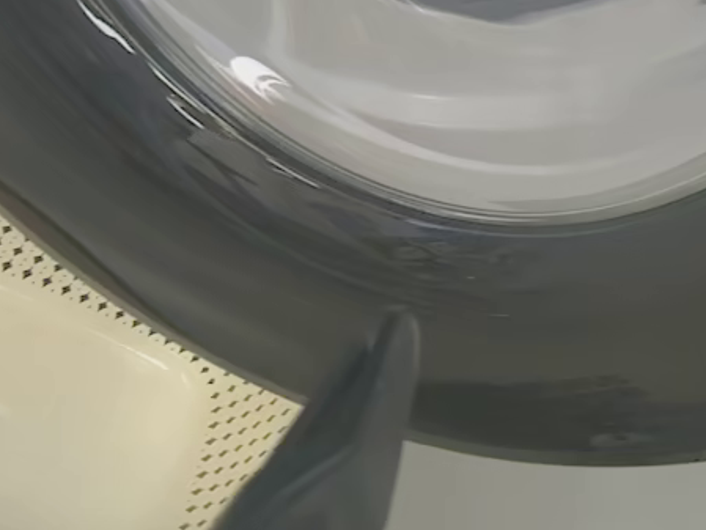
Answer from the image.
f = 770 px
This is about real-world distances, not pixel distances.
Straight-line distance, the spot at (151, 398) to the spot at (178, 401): 1.7 centimetres.
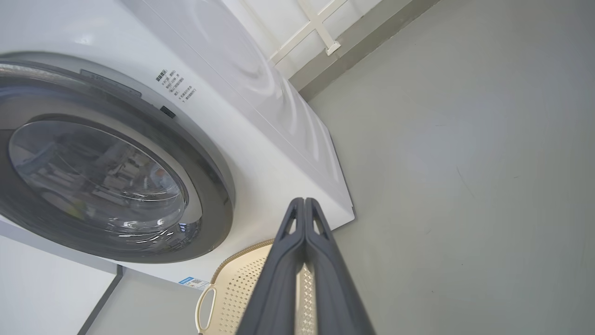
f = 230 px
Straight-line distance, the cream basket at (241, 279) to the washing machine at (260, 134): 42.5 centimetres.
